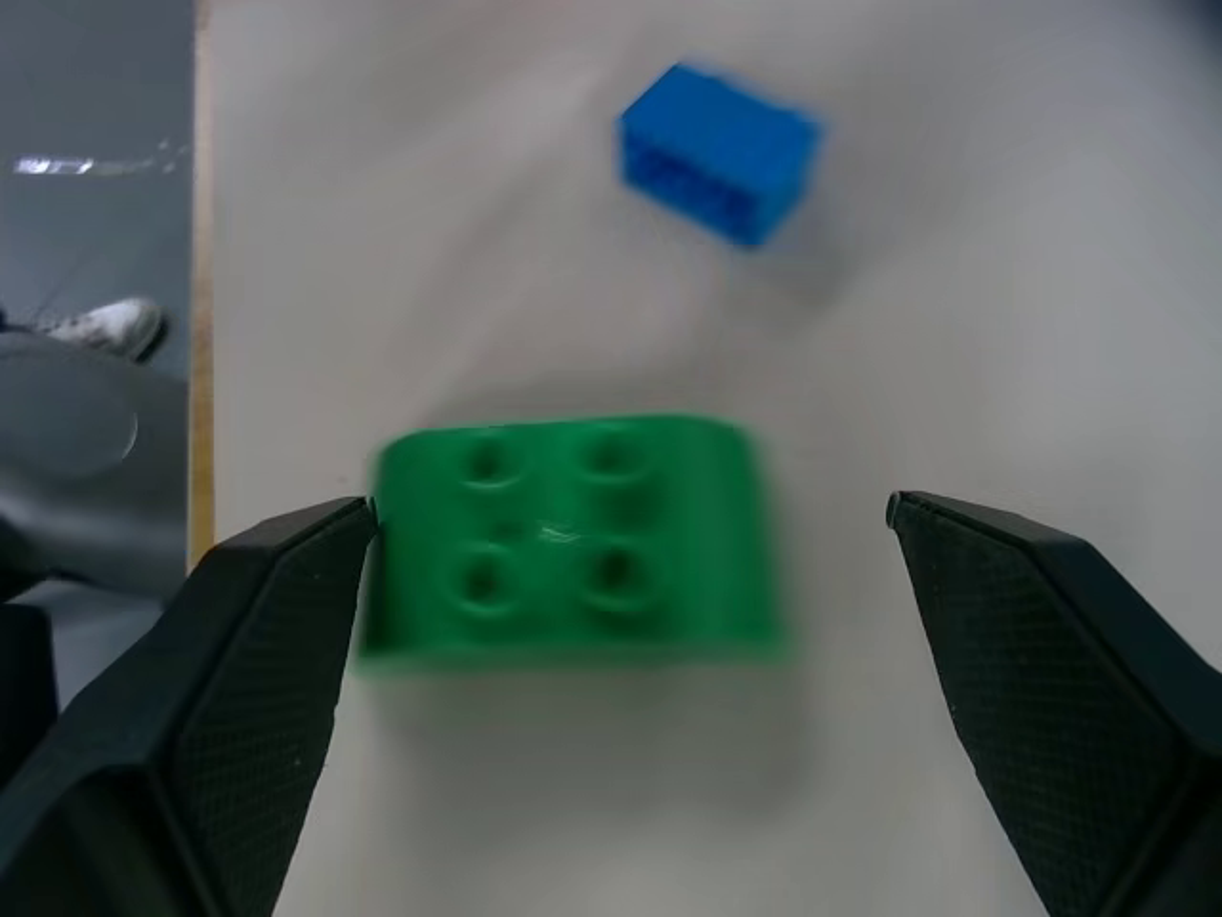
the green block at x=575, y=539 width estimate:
0.03 meters
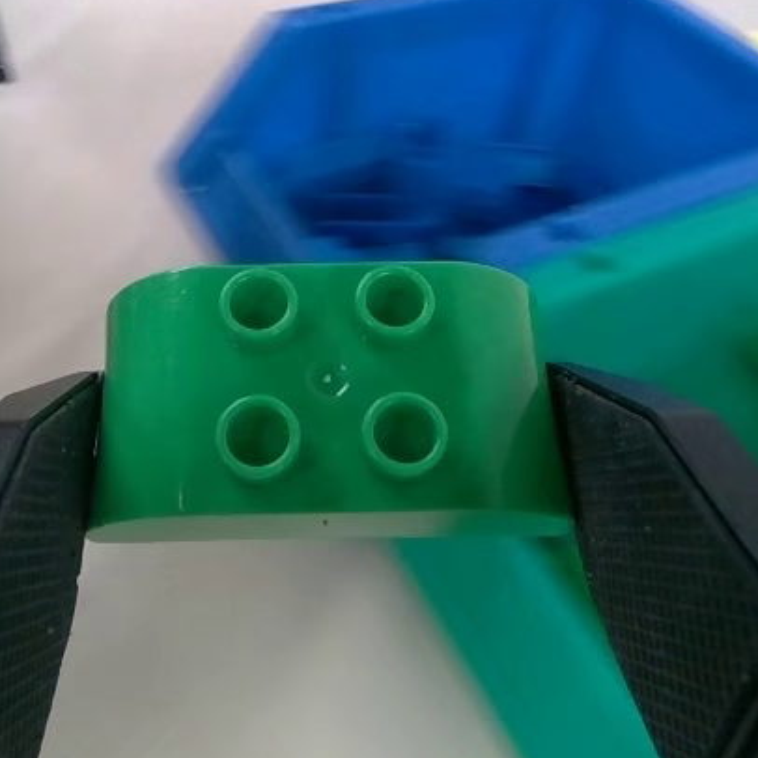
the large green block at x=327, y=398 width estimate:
0.03 meters
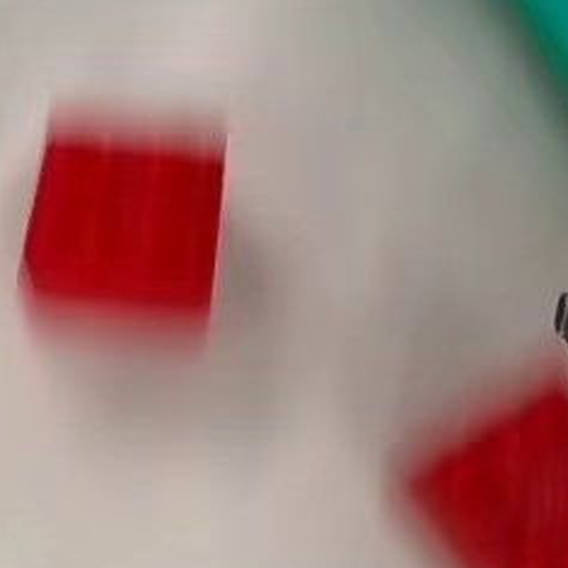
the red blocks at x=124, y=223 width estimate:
0.03 meters
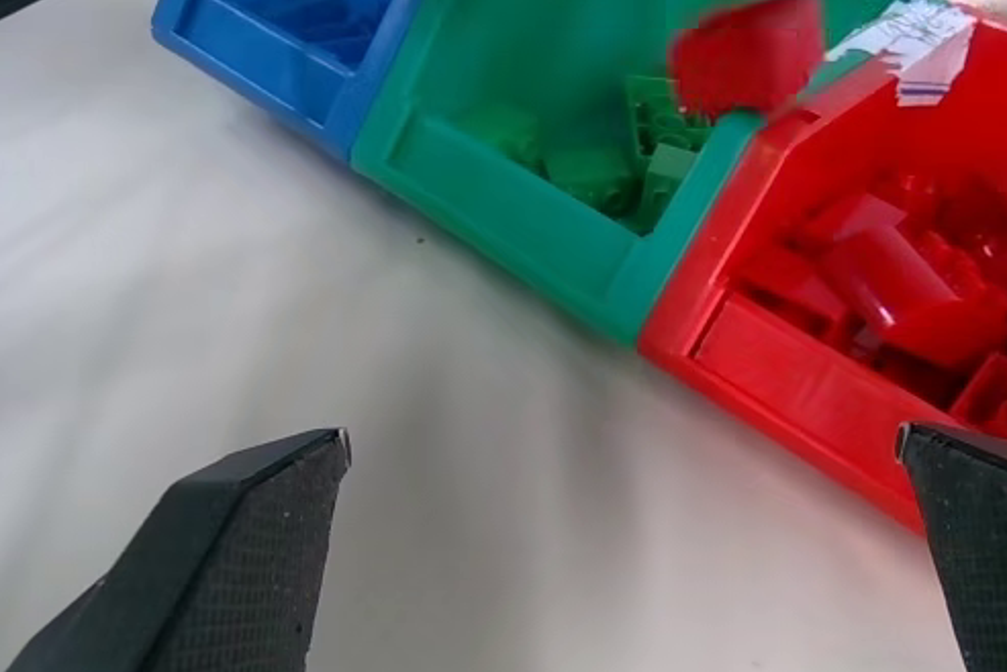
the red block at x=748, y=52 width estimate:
0.03 meters
